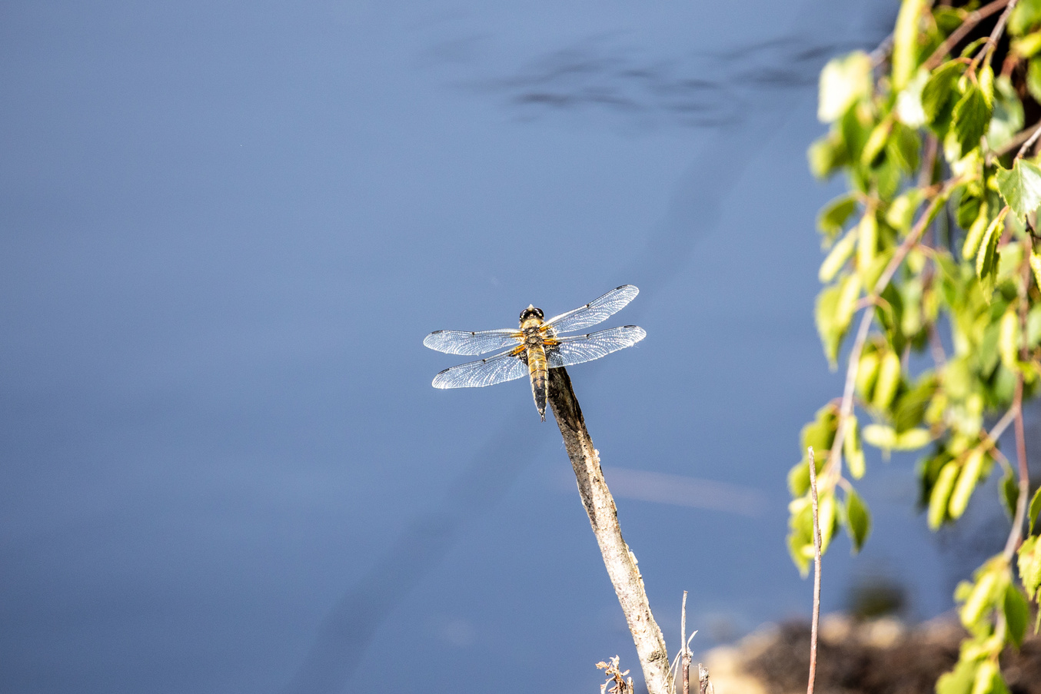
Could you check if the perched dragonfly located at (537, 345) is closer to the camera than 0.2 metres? No
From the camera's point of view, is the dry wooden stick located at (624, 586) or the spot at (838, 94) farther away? The spot at (838, 94)
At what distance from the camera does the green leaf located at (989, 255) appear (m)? Roughly 0.313 metres
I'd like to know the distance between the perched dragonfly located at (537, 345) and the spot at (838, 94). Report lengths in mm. Roughly 161 millimetres
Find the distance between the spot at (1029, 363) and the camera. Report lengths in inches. Roughly 16.8 inches
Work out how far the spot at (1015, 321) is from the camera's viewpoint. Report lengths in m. Roughly 0.404 metres
